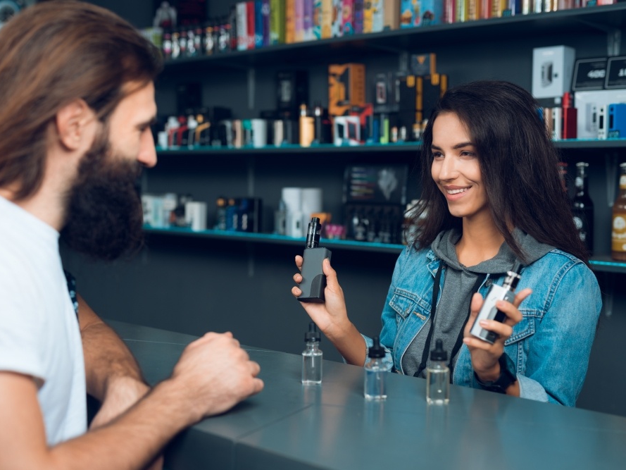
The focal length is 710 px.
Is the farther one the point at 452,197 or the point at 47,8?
the point at 452,197

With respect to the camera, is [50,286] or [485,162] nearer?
[50,286]

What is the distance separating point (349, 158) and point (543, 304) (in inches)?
83.4

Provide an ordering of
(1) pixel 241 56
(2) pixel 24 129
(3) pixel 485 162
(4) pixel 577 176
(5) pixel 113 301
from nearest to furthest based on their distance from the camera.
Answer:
(2) pixel 24 129, (3) pixel 485 162, (4) pixel 577 176, (1) pixel 241 56, (5) pixel 113 301

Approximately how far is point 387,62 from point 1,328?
9.41 ft

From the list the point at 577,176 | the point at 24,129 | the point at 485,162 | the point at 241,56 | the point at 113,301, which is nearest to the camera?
the point at 24,129

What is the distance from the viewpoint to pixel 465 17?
2907mm

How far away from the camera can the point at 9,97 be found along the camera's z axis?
1005mm

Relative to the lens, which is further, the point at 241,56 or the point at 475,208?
the point at 241,56

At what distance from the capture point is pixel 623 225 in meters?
2.68

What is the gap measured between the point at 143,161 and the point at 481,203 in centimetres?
94

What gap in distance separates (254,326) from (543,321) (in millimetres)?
2699

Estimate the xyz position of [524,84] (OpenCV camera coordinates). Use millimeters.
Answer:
(920, -653, 3083)

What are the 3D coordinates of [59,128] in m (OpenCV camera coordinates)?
(-0.37, -0.15, 1.04)

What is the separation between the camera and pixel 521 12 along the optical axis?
109 inches

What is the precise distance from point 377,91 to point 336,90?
246 millimetres

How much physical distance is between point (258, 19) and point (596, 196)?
6.15ft

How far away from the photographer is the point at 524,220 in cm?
173

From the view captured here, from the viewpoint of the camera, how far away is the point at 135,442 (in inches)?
40.0

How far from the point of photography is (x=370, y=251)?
3.63m

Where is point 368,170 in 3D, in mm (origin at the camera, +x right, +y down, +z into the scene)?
(263, -306, 3358)

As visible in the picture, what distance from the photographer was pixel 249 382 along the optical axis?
3.86 ft

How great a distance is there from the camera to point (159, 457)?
1.13 m
